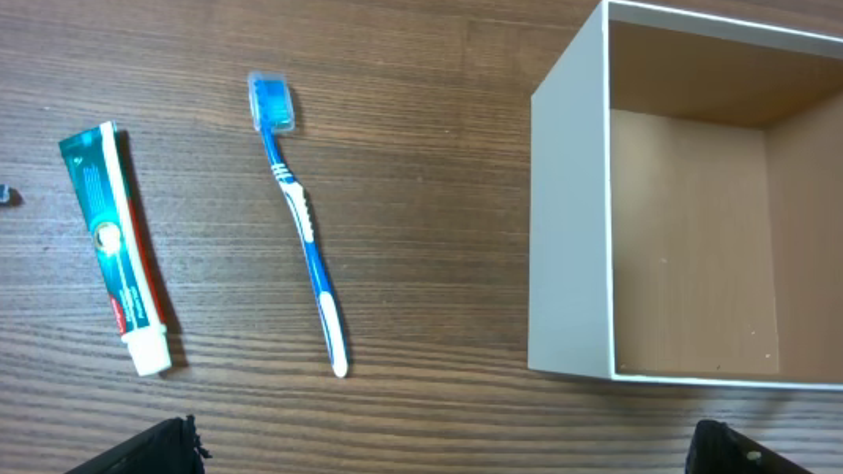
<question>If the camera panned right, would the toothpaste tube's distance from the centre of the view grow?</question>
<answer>Yes</answer>
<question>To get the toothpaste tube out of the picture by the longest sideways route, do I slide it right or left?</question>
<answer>Right</answer>
